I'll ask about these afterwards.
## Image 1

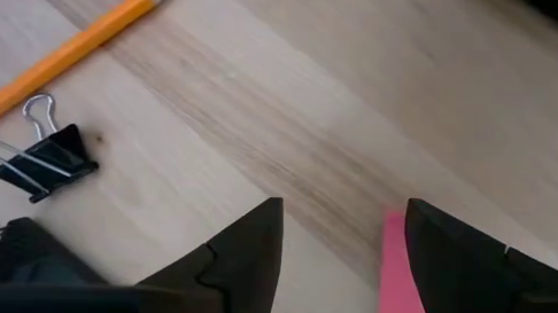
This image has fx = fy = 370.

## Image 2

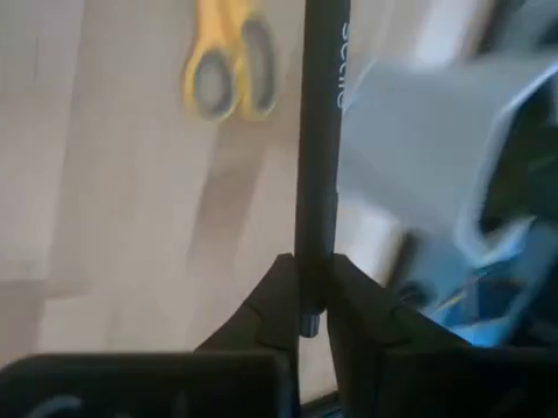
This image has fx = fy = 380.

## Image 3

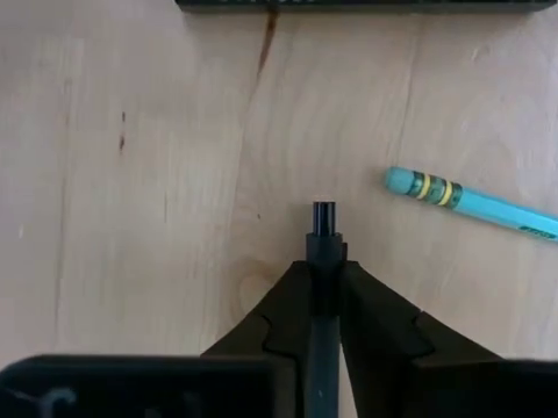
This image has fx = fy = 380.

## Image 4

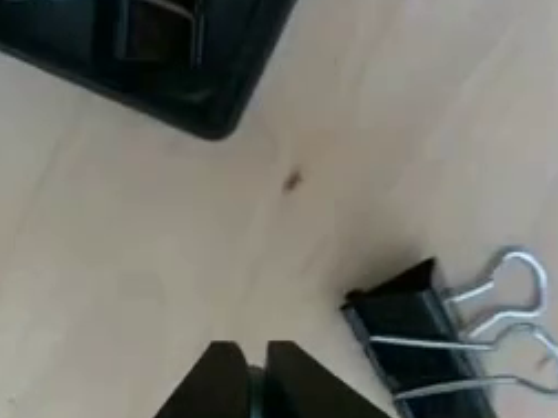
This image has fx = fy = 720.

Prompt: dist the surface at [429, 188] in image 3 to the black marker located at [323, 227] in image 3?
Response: 32 millimetres

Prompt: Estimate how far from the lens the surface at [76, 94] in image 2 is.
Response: 201 millimetres

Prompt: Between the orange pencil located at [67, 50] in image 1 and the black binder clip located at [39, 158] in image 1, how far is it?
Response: 44 millimetres

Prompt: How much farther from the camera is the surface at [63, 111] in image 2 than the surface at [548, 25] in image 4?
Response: 42 millimetres

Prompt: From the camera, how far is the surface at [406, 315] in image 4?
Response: 160 millimetres

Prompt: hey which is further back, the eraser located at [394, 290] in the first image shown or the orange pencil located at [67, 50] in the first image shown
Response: The orange pencil

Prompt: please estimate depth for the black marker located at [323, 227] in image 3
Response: 101 millimetres

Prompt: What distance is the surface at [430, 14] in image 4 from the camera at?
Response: 153 millimetres

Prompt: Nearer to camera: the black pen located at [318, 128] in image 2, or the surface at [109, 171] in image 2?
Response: The black pen located at [318, 128] in image 2

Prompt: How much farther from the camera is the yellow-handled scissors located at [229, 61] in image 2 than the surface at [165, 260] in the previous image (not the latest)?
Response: 135 millimetres

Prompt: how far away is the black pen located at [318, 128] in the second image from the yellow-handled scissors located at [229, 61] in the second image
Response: 183 millimetres

